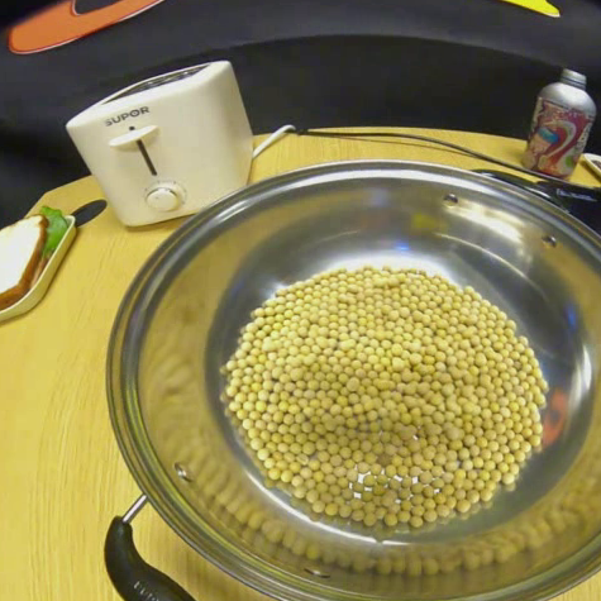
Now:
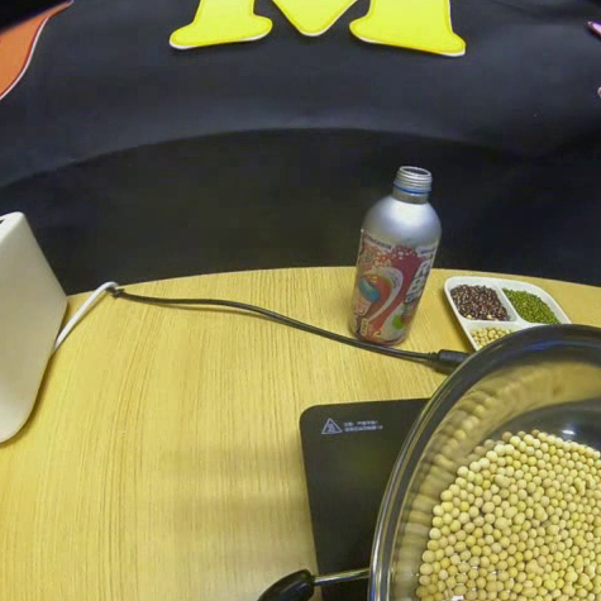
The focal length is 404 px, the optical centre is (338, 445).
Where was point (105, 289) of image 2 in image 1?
[286, 129]
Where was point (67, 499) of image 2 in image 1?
hidden
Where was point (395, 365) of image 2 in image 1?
hidden
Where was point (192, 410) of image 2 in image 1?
hidden
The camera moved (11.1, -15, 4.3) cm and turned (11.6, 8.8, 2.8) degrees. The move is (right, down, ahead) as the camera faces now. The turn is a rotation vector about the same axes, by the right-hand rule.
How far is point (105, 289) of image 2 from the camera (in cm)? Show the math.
Same point in image 1: (286, 129)
Lens distortion: too large to triangulate
Estimated depth ≈ 33.9 cm
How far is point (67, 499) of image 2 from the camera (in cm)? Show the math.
Same point in image 1: hidden, so can't triangulate
Estimated depth ≈ 22.8 cm
